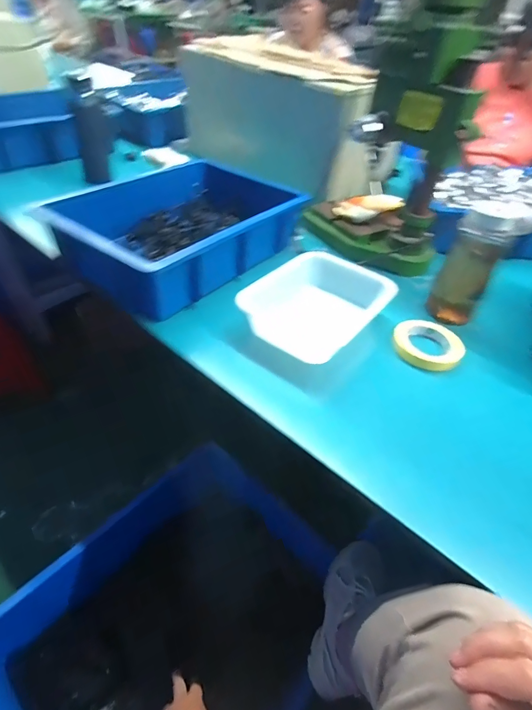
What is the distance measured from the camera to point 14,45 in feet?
3.508

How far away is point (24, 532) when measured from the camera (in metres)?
1.024

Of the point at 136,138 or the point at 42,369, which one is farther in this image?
the point at 42,369

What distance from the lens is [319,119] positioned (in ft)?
4.545

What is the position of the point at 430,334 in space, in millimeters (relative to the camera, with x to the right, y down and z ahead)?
(279, -35, 636)

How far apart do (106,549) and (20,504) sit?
685 millimetres

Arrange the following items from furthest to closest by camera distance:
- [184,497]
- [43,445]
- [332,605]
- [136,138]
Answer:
[43,445] > [136,138] > [184,497] > [332,605]

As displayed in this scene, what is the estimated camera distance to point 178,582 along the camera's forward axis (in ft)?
2.636

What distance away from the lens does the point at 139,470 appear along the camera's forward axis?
166.4cm

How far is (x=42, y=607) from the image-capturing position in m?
0.701

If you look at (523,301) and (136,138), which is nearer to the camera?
(523,301)

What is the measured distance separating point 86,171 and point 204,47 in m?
0.466

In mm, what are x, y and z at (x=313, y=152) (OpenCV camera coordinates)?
(186, -793, 1466)

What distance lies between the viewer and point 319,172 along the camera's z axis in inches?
59.62

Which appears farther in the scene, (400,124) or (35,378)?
(35,378)

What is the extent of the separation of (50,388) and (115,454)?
380 millimetres

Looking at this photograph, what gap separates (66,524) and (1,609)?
0.515 metres

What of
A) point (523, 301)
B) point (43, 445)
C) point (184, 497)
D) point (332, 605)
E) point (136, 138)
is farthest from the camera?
point (43, 445)

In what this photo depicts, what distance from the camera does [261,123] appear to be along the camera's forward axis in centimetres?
141.6

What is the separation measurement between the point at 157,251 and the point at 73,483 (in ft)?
3.827

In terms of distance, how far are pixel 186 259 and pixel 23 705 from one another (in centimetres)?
80.0

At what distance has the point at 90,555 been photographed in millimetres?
779

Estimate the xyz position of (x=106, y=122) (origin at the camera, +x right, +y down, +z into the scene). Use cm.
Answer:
(-39.8, -58.1, 93.2)
